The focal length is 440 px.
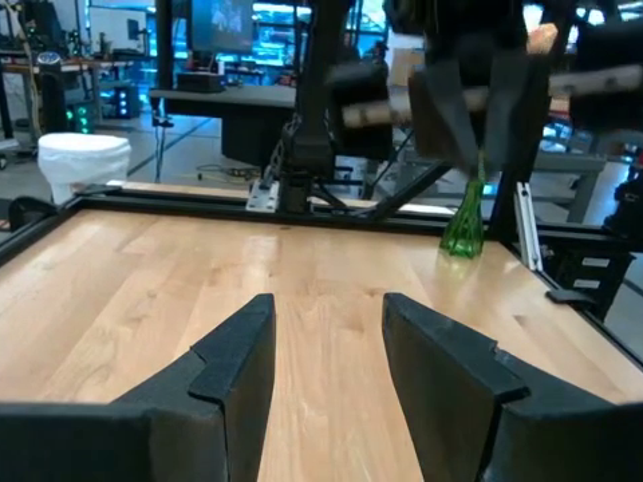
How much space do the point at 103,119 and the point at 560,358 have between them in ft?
18.417

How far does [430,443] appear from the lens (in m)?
0.082

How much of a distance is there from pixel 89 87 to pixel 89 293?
502.7 cm

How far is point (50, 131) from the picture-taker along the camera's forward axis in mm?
2969

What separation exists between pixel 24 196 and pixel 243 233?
1.120 ft

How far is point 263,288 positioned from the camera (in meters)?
0.541

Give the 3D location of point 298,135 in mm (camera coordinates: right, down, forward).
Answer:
(-38, -164, 677)

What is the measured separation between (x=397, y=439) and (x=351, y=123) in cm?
24.4

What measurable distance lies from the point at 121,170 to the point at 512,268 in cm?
230.1

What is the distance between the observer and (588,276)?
81.3 cm

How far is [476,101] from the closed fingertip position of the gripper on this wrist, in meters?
0.205

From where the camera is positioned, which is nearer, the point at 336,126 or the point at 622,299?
the point at 336,126

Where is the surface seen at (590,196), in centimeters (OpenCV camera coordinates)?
(167.0, -28.0, 282.6)

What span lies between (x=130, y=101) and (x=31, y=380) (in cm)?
559.5

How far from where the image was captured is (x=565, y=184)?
295.9cm

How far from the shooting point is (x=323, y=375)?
1.324 ft

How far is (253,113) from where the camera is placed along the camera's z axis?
1300 millimetres

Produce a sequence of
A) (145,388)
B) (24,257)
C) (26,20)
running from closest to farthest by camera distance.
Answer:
(145,388) → (24,257) → (26,20)

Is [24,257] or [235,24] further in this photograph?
[235,24]

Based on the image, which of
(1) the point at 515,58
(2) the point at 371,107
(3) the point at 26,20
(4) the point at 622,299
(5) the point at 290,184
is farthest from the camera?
(3) the point at 26,20

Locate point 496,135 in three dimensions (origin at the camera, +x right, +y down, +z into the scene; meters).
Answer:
(0.095, -0.057, 0.244)

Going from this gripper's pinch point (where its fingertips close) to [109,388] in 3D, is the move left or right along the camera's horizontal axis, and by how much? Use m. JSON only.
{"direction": "left", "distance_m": 0.182}

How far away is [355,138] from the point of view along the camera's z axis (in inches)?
12.13

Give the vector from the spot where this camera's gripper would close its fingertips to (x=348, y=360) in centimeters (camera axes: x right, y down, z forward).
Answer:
(2.4, 9.7, 31.7)

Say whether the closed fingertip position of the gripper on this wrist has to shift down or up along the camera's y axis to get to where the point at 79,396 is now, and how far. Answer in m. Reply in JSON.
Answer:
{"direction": "down", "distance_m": 0.109}

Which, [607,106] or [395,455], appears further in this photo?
[395,455]

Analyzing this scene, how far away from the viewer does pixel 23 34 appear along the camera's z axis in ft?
12.512
